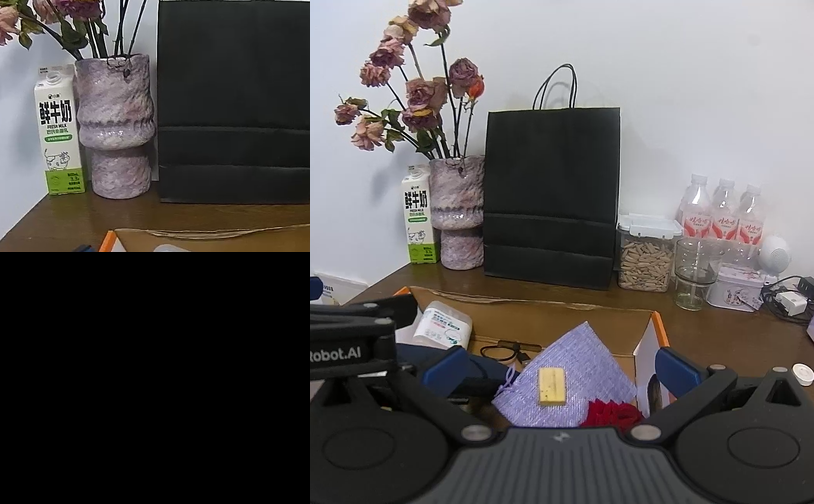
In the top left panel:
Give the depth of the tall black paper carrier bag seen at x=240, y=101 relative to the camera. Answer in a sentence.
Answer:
The z-distance from the camera to the tall black paper carrier bag seen at x=240, y=101 is 52.1 cm.
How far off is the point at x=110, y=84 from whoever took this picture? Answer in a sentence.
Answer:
The depth of the point at x=110, y=84 is 54.0 cm.
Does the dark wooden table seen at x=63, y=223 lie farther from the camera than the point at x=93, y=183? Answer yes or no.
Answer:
No.
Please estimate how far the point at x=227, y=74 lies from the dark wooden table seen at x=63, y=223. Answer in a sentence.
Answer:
The straight-line distance between the point at x=227, y=74 and the dark wooden table seen at x=63, y=223 is 35.5 cm.
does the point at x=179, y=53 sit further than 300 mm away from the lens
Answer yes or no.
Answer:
Yes.
